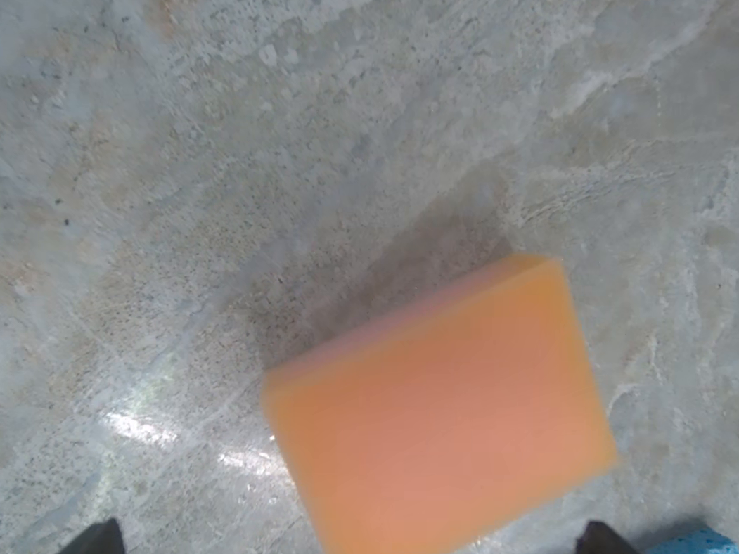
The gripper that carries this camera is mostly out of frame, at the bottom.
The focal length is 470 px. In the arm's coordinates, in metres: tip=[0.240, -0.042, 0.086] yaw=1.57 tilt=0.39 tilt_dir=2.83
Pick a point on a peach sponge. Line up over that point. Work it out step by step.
Peach sponge: at (435, 422)
Where the gripper would land: (322, 443)
Gap right in the image ≈ 0.036 m
Gap up in the image ≈ 0.004 m
Image right, in the arm's axes = (cos(yaw), sin(yaw)) = (cos(1.57), sin(1.57)) = (0.001, 1.000)
Image up, in the arm's axes = (-sin(yaw), cos(yaw)) = (-1.000, 0.001)
Move = gap right · image right + gap up · image up = 0.036 · (0.001, 1.000) + 0.004 · (-1.000, 0.001) = (-0.004, 0.036) m
New position = tip + move = (0.240, -0.042) + (-0.004, 0.036) = (0.236, -0.006) m
Distance to move = √((-0.004)² + 0.036²) = 0.036 m
Lined up already (within 0.02 m)? 0.036 ≥ 0.02, so no
